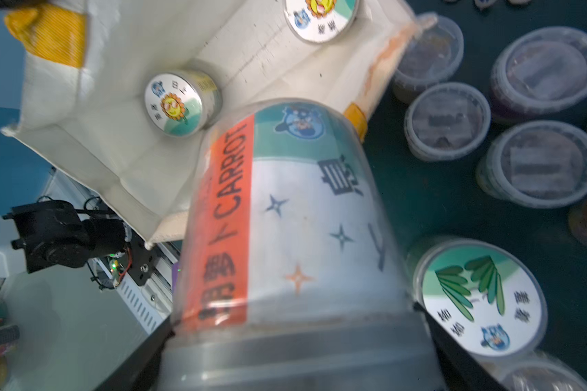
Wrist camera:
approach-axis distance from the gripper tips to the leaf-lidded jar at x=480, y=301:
6.3 cm
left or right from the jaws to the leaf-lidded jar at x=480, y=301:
right
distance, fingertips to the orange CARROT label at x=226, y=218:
5.4 cm
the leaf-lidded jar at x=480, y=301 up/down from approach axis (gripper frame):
down: 6.4 cm
